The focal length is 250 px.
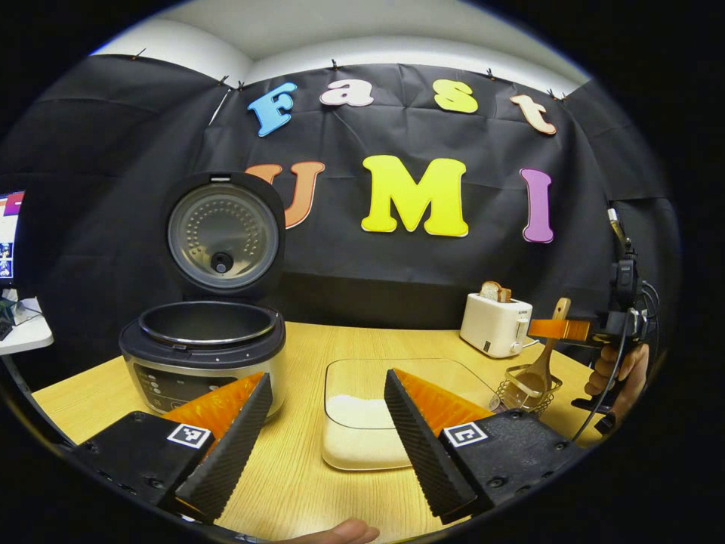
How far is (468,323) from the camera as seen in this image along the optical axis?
0.627m

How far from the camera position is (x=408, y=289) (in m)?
0.713

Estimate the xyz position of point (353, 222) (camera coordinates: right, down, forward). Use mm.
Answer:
(-27, -173, 725)

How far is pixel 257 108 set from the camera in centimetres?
74.4

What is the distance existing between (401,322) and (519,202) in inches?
22.91

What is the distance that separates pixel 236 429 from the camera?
67mm

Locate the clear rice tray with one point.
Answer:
(381, 412)

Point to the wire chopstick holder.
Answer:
[526,390]

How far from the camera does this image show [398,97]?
0.667 meters

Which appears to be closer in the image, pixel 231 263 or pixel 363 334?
pixel 231 263

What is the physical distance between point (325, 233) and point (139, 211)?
706mm

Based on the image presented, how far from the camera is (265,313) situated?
322mm

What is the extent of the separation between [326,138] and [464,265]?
0.676 m

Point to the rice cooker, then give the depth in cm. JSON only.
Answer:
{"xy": [205, 356], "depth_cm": 17.6}

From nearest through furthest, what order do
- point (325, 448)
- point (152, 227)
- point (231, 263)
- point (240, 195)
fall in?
point (325, 448) → point (240, 195) → point (231, 263) → point (152, 227)

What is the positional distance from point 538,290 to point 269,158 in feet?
3.580

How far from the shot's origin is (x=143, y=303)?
1.923 ft

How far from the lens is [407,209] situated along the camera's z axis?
2.282 feet

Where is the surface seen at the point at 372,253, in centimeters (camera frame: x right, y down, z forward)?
(3.1, -6.3, 72.1)

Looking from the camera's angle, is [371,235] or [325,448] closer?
[325,448]
